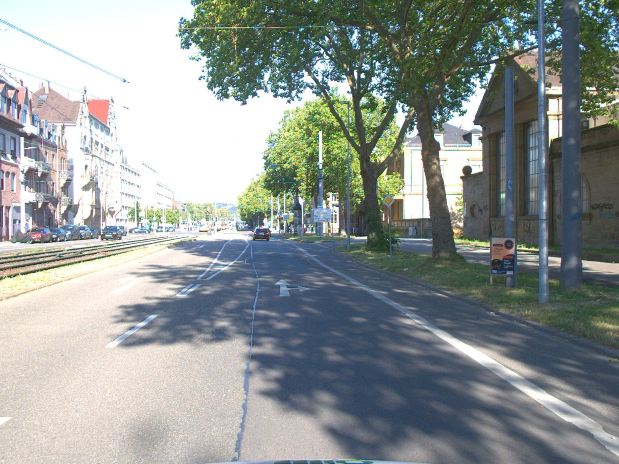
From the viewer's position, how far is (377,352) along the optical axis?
8.04 metres

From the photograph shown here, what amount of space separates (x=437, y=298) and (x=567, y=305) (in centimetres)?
374

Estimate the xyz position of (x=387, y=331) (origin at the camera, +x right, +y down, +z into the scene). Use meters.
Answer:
(1.20, 1.46, 9.71)

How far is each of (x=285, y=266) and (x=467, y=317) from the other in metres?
15.0

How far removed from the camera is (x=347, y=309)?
40.0 feet

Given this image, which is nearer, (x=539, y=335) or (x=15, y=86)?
(x=539, y=335)

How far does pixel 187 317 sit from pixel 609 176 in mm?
24185

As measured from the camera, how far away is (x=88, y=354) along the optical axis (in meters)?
7.44

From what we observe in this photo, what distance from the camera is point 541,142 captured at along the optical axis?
1224 cm

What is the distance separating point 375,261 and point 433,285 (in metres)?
10.7

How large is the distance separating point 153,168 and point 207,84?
131ft

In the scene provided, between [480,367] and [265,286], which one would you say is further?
[265,286]

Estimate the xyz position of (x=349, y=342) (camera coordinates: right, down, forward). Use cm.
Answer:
(56, 146, 871)

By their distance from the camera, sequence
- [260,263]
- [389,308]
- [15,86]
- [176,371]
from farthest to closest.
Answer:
[15,86]
[260,263]
[389,308]
[176,371]

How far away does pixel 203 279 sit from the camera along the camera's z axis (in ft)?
60.4

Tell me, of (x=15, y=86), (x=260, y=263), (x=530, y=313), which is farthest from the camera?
(x=15, y=86)

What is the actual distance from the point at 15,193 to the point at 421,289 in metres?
59.5

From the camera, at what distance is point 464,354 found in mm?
8064

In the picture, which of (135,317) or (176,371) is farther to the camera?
(135,317)

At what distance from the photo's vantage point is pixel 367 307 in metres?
12.6

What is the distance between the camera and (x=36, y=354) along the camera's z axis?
7.42 m

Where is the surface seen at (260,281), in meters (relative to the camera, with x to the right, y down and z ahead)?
(-1.44, 1.38, 18.29)

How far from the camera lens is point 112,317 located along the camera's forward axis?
10.4 m
